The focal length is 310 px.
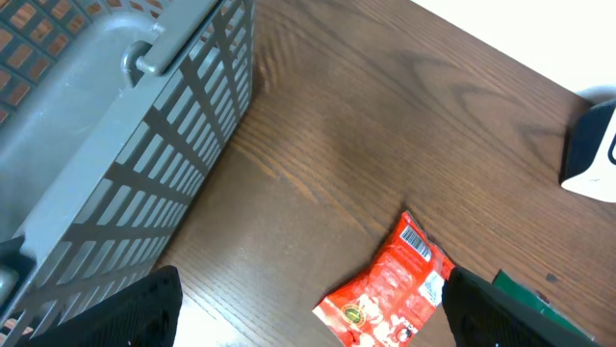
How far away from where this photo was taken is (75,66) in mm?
402

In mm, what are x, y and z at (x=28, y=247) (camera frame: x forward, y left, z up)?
(119, 108, -28)

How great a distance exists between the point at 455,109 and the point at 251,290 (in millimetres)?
377

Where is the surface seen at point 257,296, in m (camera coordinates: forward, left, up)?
(0.379, 0.063, -0.149)

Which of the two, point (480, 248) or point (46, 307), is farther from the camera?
point (480, 248)

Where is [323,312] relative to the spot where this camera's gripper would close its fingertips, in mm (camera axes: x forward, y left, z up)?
(278, -18, -132)

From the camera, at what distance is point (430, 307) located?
356 mm

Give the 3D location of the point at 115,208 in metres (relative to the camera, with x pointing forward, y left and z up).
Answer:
(0.188, 0.117, -0.021)

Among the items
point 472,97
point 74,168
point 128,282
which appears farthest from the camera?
point 472,97

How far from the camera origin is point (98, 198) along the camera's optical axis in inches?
6.46

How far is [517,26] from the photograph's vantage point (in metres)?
0.43

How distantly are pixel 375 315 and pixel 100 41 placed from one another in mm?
491

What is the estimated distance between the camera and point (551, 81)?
477mm

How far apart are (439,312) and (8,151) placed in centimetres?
56.5

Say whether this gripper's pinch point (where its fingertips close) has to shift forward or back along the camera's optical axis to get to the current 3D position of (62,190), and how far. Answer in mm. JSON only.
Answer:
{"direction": "forward", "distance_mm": 29}

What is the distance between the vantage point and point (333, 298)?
1.209 feet

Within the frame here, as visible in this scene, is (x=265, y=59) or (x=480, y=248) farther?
(x=265, y=59)

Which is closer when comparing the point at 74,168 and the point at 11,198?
the point at 74,168

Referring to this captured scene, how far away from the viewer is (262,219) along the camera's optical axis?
1.310 feet

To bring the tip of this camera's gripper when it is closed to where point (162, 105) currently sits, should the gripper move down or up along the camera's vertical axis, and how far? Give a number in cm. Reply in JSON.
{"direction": "up", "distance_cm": 7.3}

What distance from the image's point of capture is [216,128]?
299 mm

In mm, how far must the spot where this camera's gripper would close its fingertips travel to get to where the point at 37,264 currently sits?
106

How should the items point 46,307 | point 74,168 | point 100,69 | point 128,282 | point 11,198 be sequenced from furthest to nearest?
1. point 100,69
2. point 11,198
3. point 128,282
4. point 46,307
5. point 74,168

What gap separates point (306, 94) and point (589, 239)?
0.44 metres

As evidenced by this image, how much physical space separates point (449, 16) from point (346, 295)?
43.9cm

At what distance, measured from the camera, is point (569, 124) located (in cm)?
46.3

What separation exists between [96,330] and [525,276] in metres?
0.49
